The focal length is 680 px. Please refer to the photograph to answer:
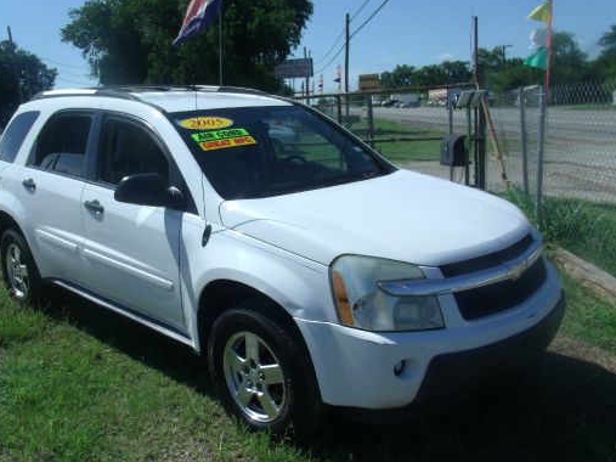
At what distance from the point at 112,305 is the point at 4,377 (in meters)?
0.79

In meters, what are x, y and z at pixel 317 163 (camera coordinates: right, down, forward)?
(0.06, -0.43, 4.39)

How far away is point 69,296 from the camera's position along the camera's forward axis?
589 centimetres

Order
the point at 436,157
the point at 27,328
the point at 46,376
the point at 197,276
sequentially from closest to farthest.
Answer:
the point at 197,276 < the point at 46,376 < the point at 27,328 < the point at 436,157

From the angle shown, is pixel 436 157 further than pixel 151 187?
Yes

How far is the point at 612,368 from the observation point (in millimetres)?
4253

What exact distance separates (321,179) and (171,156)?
0.91 m

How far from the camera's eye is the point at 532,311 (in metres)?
3.28

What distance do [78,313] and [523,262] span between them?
3761 millimetres

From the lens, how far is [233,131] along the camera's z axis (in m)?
4.19

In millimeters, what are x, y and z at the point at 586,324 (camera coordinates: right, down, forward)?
(1958, 655, 4868)

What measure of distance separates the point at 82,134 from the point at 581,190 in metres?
9.00

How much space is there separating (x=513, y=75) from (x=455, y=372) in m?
36.4

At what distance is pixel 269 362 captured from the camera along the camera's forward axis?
3377 millimetres

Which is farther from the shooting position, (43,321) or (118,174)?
(43,321)

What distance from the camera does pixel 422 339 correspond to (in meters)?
2.90

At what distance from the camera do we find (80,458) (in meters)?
3.31

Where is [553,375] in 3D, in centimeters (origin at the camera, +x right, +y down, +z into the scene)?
(148, 87, 417)

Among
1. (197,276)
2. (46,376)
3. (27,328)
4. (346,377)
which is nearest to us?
(346,377)

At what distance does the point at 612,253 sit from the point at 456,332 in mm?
3650

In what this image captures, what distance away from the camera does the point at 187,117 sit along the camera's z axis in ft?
13.6

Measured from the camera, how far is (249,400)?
11.6 ft

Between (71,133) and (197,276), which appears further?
(71,133)
